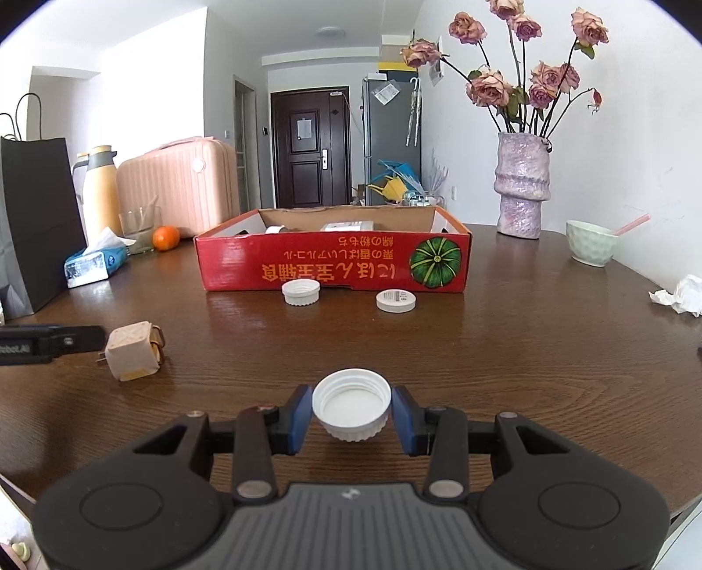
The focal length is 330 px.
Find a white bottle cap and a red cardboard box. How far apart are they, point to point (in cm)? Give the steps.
White bottle cap: at (393, 299), depth ~ 32.4 cm
Red cardboard box: at (415, 248), depth ~ 33.6 cm
Offset in the image plane ~ 6.1 cm
Depth offset = 33.6 - 32.4 = 1.2 cm
Straight-line distance = sqrt(offset in the image plane**2 + depth offset**2) = sqrt(6.1**2 + 1.2**2) = 6.2 cm
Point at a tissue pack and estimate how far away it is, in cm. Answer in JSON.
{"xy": [84, 268], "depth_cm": 44.4}
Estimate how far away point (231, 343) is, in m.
0.270
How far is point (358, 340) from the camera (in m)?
0.273
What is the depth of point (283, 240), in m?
0.343
